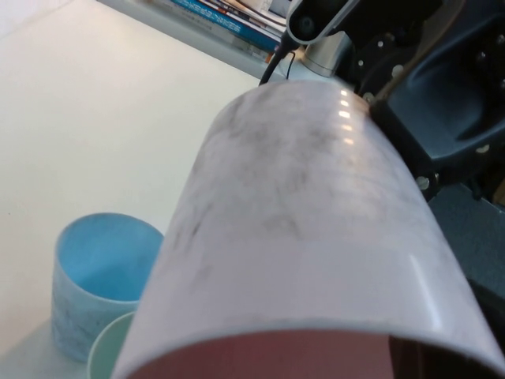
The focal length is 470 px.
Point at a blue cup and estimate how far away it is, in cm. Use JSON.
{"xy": [102, 277], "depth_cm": 36.6}
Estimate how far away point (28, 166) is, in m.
0.516
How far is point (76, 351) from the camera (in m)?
0.352
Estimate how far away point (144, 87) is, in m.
0.792
